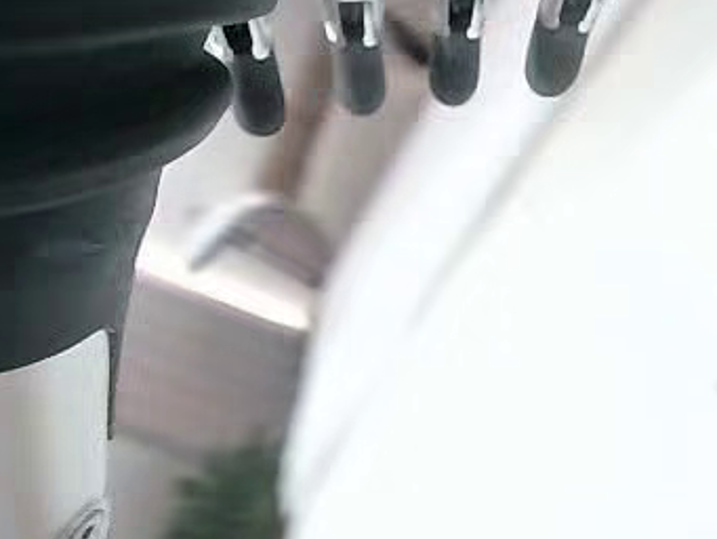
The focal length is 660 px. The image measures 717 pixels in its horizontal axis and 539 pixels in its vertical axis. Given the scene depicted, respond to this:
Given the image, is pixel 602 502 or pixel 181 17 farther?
pixel 602 502

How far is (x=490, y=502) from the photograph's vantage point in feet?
1.983

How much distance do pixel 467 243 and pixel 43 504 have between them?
79.3 centimetres

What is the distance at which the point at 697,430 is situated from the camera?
0.412 metres

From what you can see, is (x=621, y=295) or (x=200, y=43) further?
(x=621, y=295)

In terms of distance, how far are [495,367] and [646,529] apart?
26.4cm

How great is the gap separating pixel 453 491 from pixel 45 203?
0.663 metres

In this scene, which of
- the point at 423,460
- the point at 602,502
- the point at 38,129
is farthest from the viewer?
the point at 423,460

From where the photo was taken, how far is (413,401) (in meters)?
0.832

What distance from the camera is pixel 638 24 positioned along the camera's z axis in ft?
2.127

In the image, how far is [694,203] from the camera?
48.2 cm

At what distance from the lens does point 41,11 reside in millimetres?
53

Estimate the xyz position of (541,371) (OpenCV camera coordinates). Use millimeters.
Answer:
(163, 90, 595)

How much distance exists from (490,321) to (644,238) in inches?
9.11

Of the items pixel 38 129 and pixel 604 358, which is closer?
pixel 38 129

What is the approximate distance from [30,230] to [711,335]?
0.445 metres

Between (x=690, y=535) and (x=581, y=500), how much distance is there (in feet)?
0.345

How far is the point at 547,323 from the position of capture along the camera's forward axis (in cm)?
61.0

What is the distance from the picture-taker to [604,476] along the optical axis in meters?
0.476

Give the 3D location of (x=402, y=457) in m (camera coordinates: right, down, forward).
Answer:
(0.053, 0.222, 0.808)

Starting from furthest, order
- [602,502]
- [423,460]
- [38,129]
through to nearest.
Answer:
[423,460] → [602,502] → [38,129]

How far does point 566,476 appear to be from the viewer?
51.7cm

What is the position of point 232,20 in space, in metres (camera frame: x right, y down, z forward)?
(-0.014, -0.027, 0.070)
